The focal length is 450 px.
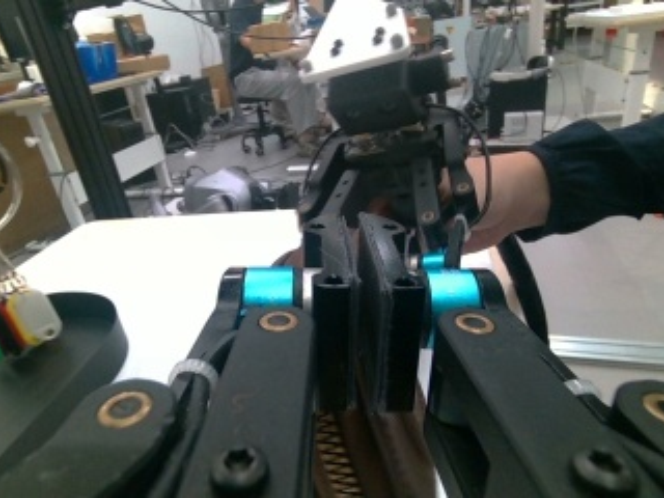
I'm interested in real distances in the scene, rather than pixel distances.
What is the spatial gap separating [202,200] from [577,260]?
1.531 meters

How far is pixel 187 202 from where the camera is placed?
207.5cm

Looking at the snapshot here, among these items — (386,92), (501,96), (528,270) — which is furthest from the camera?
(501,96)

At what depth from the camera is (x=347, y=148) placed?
0.246 meters

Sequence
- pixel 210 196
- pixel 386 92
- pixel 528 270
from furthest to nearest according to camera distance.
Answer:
pixel 210 196, pixel 528 270, pixel 386 92

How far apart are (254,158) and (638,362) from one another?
264.1 cm

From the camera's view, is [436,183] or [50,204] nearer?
[436,183]

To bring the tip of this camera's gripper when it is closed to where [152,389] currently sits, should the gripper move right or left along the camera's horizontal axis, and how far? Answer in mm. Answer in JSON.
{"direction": "left", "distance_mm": 29}

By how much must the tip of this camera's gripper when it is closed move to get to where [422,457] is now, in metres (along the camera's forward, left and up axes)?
(0.002, -0.019, -0.046)

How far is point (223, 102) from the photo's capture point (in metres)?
3.912

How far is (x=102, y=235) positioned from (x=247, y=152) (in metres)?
2.925

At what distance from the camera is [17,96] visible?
1.928m

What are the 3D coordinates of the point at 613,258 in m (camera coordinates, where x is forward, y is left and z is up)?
(1.648, -1.003, -0.033)

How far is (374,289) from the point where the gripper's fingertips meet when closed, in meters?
0.025

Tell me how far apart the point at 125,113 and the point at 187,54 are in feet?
3.907

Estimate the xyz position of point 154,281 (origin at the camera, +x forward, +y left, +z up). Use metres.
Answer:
(0.450, 0.181, -0.033)

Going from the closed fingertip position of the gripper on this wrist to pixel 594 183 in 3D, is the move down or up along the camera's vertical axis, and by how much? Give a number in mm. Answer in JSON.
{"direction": "up", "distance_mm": 51}

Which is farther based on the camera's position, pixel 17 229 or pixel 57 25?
pixel 17 229

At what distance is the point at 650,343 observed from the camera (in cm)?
122.9

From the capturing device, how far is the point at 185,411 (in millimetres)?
61

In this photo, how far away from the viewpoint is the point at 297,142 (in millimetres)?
3280

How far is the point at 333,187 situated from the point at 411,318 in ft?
0.547

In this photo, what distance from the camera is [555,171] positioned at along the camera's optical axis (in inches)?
12.00

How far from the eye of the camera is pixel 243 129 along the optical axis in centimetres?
368.4

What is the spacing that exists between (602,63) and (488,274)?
3672 millimetres

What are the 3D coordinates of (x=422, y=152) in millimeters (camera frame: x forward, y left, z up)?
(230, -45, 49)

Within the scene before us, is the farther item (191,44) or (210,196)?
(191,44)
